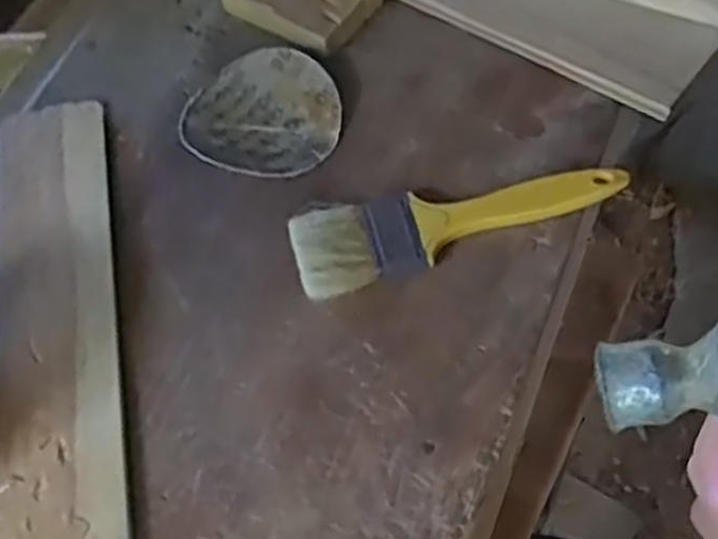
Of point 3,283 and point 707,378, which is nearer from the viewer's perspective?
point 707,378

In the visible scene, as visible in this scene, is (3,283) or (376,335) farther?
(3,283)

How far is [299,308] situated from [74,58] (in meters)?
0.241

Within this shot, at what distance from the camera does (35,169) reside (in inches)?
19.13

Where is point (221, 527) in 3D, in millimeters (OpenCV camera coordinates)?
(-63, 119, 363)

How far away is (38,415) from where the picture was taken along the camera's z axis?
39.9cm

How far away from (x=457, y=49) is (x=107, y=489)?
0.311 metres

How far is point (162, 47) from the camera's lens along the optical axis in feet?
1.764

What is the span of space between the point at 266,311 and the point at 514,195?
142mm

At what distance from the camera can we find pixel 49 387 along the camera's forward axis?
1.337ft

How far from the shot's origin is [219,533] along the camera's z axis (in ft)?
1.187

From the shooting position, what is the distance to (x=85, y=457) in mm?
385

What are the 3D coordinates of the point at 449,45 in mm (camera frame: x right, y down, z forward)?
(54, -128, 492)

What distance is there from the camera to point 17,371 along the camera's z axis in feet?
1.360

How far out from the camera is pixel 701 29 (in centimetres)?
46.0

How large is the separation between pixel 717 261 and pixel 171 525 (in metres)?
1.044

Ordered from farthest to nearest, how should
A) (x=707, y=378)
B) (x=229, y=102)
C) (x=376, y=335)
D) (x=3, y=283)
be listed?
(x=229, y=102)
(x=3, y=283)
(x=376, y=335)
(x=707, y=378)

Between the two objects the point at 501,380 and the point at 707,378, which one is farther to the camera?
the point at 501,380

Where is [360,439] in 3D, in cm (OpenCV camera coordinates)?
(0.1, 8.1, 37.7)

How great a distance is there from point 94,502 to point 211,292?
122 millimetres

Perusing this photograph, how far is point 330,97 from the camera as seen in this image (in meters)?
0.482

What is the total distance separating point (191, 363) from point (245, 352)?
0.027m

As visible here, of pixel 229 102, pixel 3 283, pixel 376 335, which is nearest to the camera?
pixel 376 335
